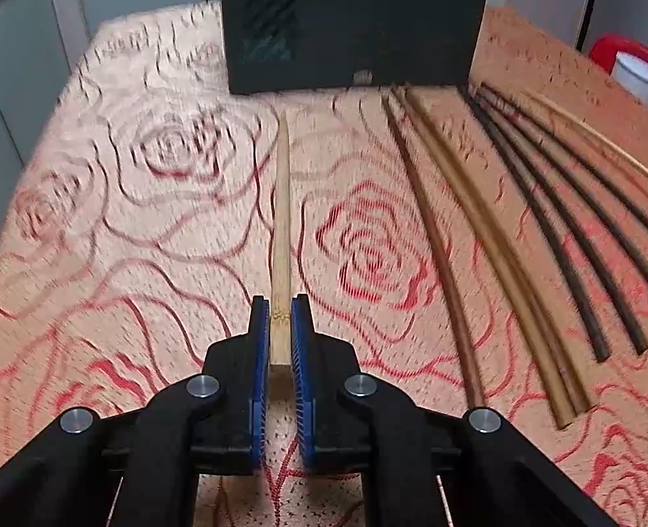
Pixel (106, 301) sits 6.5 in from the camera.
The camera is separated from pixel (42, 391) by 5.2 in.
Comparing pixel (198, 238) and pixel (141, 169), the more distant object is pixel (141, 169).
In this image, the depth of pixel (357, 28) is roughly 10.0 in.
